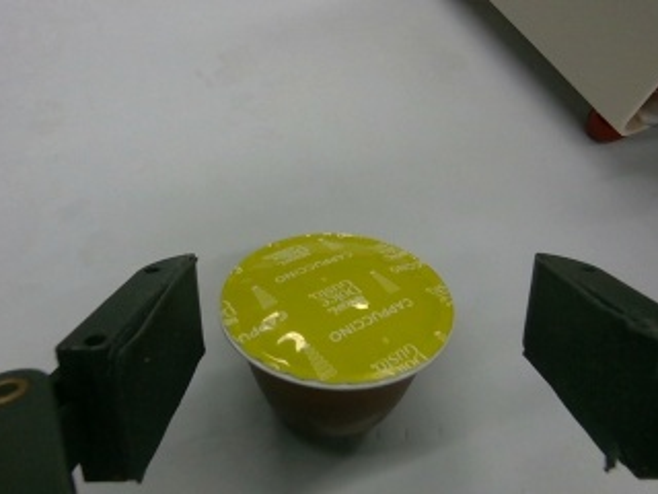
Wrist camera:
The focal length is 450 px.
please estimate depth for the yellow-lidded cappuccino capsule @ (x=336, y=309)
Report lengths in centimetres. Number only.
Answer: 9.6
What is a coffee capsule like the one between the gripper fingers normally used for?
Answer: It is normally used in a capsule coffee machine to make a drink.
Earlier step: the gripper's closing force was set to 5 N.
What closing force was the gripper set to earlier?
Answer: The gripper's closing force was set to 5 N.
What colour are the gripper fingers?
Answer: Black
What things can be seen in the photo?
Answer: A coffee capsule with a printed lid, two gripper fingers, a pale surface, and the corner of a light-coloured object with a small red part under it.
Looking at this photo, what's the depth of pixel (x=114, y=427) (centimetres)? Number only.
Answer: 6.3
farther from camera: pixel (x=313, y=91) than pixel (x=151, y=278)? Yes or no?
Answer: Yes
